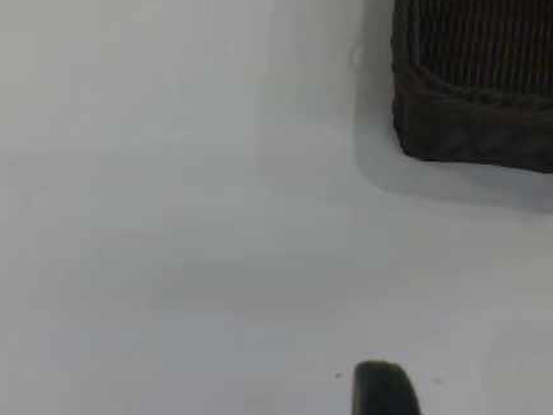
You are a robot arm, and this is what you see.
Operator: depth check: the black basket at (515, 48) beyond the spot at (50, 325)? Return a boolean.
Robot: True
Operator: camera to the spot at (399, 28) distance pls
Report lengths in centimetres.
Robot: 48.5 centimetres.
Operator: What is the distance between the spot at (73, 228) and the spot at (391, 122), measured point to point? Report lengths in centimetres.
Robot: 23.2 centimetres.
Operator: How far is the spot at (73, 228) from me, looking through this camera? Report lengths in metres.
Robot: 0.512 metres.
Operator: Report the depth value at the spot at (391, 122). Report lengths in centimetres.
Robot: 56.3 centimetres.
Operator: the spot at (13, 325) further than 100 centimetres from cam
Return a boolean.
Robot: False
